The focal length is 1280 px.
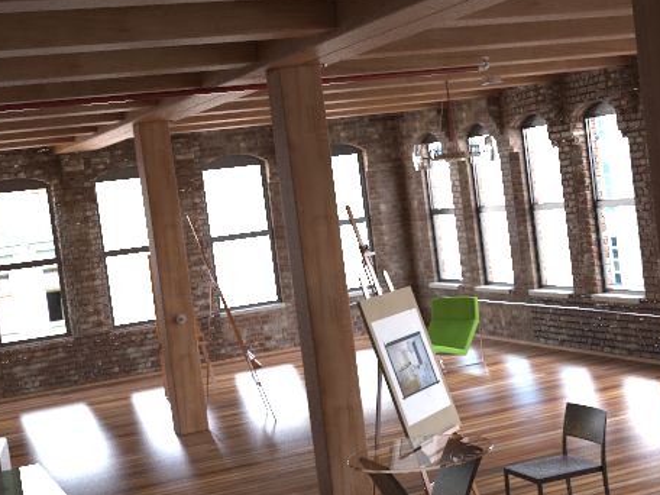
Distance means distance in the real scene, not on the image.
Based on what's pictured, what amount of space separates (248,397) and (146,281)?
3692 millimetres

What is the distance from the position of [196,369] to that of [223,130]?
5.78 m

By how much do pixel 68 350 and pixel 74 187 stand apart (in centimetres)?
215

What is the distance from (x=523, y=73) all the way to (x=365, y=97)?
182cm

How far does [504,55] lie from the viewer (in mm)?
10718

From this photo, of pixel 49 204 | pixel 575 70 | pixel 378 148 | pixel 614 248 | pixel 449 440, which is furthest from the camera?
pixel 378 148

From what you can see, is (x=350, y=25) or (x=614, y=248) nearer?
(x=350, y=25)

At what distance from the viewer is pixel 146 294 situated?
58.2 ft

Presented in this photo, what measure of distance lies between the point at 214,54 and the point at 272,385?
746 centimetres

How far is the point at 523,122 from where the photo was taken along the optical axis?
50.9 ft

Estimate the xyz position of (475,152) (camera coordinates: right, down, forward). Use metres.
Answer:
(1.36, -0.89, 11.91)

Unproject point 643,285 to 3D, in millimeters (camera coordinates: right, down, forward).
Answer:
(3369, 412, 13566)

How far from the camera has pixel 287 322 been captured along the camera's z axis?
59.9ft

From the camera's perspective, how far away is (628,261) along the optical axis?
13.8m

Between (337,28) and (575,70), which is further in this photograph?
(575,70)

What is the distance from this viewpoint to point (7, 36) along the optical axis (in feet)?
21.3

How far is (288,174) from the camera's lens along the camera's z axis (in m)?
8.60

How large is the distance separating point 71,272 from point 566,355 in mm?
6724

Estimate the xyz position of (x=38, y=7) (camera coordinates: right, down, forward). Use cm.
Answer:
(-117, -96, 530)

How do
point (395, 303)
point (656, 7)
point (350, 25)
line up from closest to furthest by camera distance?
point (656, 7) < point (350, 25) < point (395, 303)

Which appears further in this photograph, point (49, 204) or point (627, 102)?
point (49, 204)

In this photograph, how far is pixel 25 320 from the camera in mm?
17195

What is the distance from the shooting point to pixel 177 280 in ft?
41.9
